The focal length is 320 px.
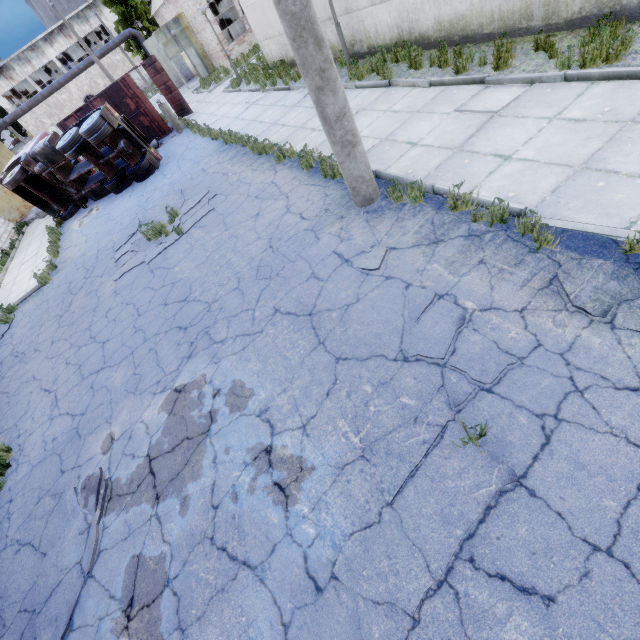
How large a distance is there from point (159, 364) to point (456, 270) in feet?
16.8

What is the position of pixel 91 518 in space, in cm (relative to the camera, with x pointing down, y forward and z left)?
(269, 434, 310)

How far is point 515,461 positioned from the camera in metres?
2.71

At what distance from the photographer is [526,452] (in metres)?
2.72

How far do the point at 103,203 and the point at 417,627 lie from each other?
1909cm

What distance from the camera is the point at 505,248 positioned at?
4.02 meters

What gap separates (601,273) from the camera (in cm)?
326

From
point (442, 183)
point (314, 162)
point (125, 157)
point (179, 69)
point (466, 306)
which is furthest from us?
point (179, 69)

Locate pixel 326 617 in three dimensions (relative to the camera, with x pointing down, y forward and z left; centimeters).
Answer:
(246, 265, -5)

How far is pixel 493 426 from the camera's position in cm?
294

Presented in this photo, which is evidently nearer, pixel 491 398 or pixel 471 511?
pixel 471 511

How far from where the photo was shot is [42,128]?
43656 millimetres

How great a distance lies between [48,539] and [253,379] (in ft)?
11.6

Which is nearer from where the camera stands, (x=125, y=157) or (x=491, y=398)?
(x=491, y=398)

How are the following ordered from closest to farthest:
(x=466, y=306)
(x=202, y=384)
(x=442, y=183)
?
(x=466, y=306) < (x=202, y=384) < (x=442, y=183)

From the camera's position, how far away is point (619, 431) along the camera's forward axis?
2539 millimetres

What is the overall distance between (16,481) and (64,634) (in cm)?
325

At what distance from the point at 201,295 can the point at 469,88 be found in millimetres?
7099

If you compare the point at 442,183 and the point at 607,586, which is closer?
the point at 607,586

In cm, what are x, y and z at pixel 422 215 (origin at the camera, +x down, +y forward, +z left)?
(-165, 505, -162)

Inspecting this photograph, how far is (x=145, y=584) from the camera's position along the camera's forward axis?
3.48 meters

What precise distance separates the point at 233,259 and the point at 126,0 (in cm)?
4051

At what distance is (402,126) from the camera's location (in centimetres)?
705
